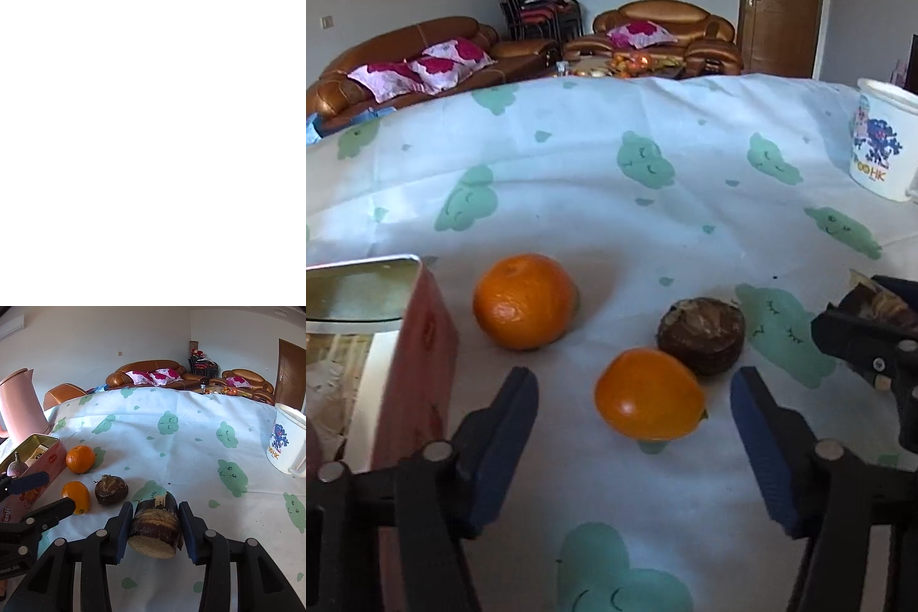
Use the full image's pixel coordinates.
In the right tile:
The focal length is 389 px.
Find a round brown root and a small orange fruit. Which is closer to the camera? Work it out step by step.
Round brown root: pixel (701, 337), depth ≈ 15.9 cm
Small orange fruit: pixel (651, 394), depth ≈ 13.0 cm
Compare the depths: 13.0 < 15.9
Closer: small orange fruit
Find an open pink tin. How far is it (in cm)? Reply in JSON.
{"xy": [327, 280], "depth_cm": 15.3}
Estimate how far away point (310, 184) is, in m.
0.244
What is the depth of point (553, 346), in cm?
17.9
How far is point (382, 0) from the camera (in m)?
1.912
